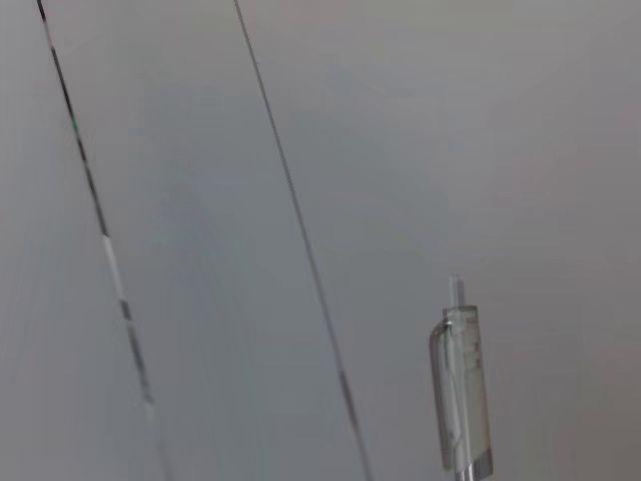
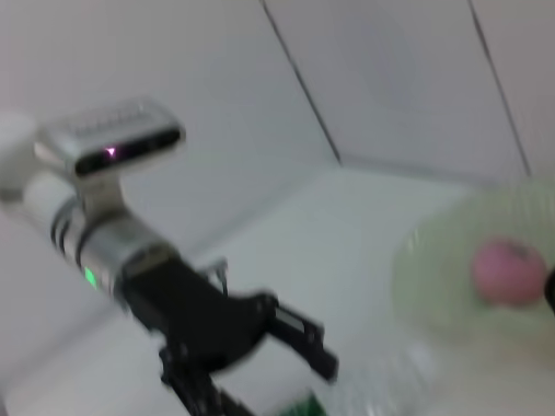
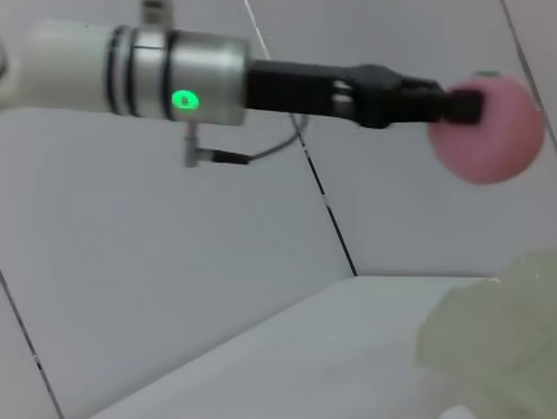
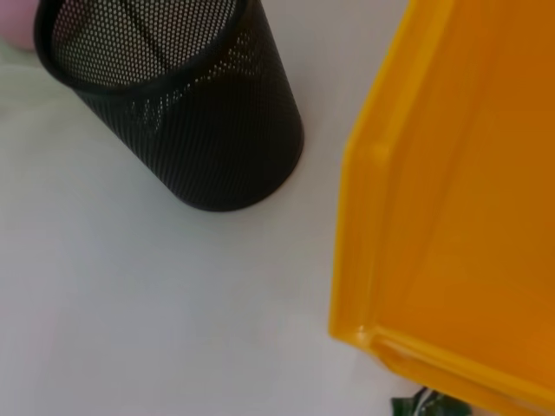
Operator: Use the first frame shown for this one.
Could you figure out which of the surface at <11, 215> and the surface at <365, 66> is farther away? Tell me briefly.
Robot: The surface at <11, 215> sits farther back.
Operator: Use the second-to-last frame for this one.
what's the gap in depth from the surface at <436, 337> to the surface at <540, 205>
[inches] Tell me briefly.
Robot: Depth difference is 5.2 inches.
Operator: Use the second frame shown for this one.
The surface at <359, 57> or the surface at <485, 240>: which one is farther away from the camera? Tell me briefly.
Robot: That's the surface at <359, 57>.
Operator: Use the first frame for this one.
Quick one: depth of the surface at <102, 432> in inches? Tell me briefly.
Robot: Close to 31.4 inches.
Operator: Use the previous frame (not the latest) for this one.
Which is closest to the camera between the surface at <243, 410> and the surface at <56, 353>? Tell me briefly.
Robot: That's the surface at <243, 410>.
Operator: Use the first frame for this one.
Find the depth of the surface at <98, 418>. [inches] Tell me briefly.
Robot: Maybe 31.4 inches.
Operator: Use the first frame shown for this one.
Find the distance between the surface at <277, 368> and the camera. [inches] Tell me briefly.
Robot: About 23.2 inches from the camera.
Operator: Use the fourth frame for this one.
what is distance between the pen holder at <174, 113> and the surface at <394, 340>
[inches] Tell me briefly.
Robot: My estimate is 4.2 inches.
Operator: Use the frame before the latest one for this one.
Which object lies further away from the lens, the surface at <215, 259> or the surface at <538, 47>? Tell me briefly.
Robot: The surface at <215, 259> is deeper.
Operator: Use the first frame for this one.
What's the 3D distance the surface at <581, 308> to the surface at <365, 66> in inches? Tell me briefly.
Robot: ~8.4 inches
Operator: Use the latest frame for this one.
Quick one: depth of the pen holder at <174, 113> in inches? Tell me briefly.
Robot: Estimated at 7.4 inches.
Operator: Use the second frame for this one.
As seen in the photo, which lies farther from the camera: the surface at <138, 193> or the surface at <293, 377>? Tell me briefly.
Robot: I think the surface at <138, 193>.
